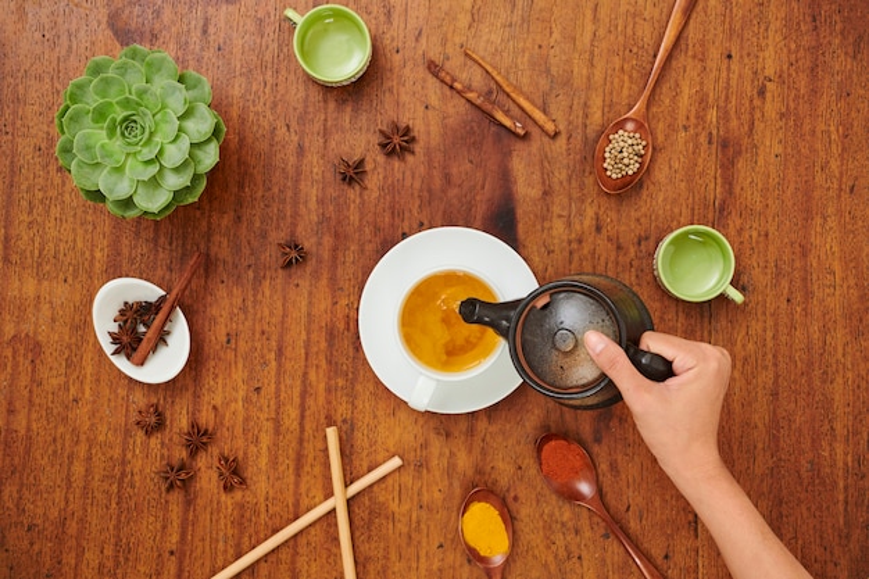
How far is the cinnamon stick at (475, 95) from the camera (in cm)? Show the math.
Opposite edges: (426, 62), (526, 136)
Physical size ≈ 10.4 cm
Size in the image = √((526 - 426)² + (136 - 62)²) = 124 px
Focal length ≈ 800 px
Distance from the camera = focal length · physical size / size in the image = 800 · 10.4 / 124 = 67.1 cm
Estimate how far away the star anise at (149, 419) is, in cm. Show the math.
Opposite edges: (136, 426), (162, 412)
Physical size ≈ 2.5 cm
Size in the image = √((162 - 136)² + (426 - 412)²) = 30 px
Distance from the camera = focal length · physical size / size in the image = 800 · 2.5 / 30 = 66.7 cm
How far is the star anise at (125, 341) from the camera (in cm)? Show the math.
Opposite edges: (130, 321), (130, 360)
Physical size ≈ 3.2 cm
Size in the image = 360 - 321 = 39 px
Distance from the camera = focal length · physical size / size in the image = 800 · 3.2 / 39 = 65.6 cm
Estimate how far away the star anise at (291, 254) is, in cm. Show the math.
Opposite edges: (280, 254), (306, 254)
Physical size ≈ 2.2 cm
Size in the image = 306 - 280 = 26 px
Distance from the camera = focal length · physical size / size in the image = 800 · 2.2 / 26 = 67.7 cm
